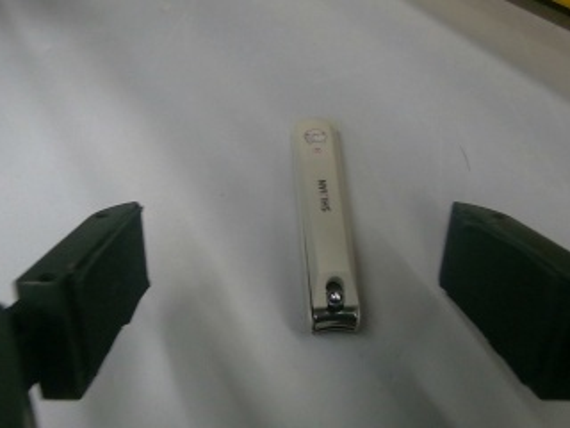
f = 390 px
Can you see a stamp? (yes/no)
No
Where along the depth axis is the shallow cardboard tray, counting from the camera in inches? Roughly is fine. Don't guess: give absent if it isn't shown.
absent
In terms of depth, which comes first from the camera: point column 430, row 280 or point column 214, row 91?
Checking point column 430, row 280 against point column 214, row 91, the one with less depth is point column 430, row 280.
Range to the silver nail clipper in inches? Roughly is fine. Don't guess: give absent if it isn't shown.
The silver nail clipper lies at roughly 4 in from the camera.
